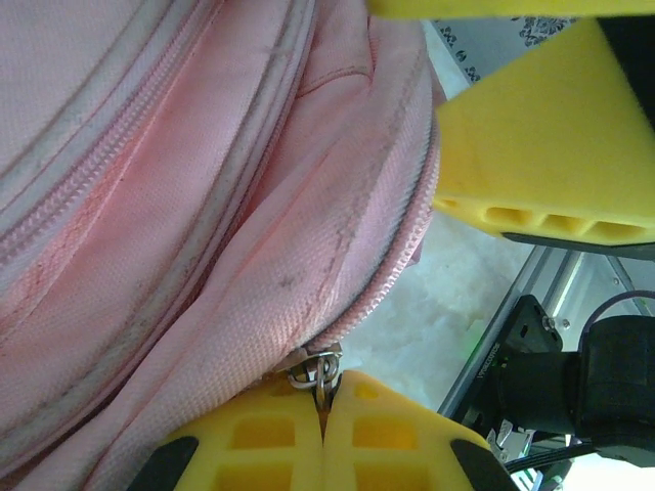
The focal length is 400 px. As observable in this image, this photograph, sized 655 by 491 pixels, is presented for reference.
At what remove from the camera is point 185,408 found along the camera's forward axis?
0.225 ft

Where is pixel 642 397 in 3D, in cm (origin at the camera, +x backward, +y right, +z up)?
(-24.7, 19.8, -9.4)

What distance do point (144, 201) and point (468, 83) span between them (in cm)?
45.8

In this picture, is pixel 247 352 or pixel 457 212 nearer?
pixel 247 352

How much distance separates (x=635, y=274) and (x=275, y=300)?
64.6 cm

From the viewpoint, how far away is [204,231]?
9.9 centimetres

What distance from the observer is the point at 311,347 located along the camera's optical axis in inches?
3.11

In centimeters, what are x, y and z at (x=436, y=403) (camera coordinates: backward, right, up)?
(-31.6, 8.9, -12.5)

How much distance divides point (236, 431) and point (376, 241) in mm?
43

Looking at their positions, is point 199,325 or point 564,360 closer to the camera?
point 199,325

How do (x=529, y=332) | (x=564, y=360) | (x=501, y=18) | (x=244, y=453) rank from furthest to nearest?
(x=501, y=18) → (x=529, y=332) → (x=564, y=360) → (x=244, y=453)

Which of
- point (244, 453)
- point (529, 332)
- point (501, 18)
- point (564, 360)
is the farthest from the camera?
point (501, 18)

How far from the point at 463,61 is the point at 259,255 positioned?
22.18 inches

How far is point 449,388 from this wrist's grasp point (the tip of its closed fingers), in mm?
269

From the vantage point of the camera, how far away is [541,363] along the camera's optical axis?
1.057ft

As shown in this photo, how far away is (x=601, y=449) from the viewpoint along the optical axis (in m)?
0.263

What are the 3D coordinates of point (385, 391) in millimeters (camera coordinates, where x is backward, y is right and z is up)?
(-81, 13, -30)

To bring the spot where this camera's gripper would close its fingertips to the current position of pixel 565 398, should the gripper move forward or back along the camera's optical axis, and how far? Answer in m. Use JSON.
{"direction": "forward", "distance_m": 0.203}

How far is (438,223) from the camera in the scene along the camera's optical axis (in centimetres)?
37.1

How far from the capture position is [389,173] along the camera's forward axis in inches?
3.19

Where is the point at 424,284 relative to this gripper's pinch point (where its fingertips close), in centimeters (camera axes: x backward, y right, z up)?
(-24.8, 8.4, 0.1)

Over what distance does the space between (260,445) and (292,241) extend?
38 mm

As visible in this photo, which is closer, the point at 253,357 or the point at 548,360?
the point at 253,357

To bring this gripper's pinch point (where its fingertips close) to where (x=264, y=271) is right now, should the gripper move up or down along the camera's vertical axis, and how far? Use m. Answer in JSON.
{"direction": "up", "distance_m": 0.030}

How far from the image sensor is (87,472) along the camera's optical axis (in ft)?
0.234

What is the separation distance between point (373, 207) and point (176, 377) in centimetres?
4.8

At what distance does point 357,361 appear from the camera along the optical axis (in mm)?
285
